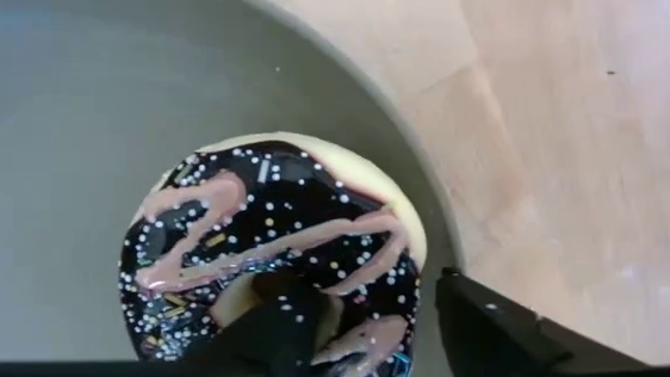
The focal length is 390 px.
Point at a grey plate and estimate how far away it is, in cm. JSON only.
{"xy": [105, 84], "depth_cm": 10.3}
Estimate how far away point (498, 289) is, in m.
0.143
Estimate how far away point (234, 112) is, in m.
0.110
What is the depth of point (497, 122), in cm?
12.5
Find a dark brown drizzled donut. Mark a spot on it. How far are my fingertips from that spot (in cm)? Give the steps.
Where the fingertips would meet: at (377, 283), depth ≈ 10.9 cm
Dark brown drizzled donut: at (296, 198), depth ≈ 9.2 cm
Forward = object depth - fingertip depth = 9.2 - 10.9 = -1.7 cm
Right of the fingertips ≈ -2.1 cm
Down from the fingertips ≈ -2.3 cm
Total distance = √(forward² + right² + down²) = √((-1.7)² + (-2.1)² + (-2.3)²) = 3.5 cm
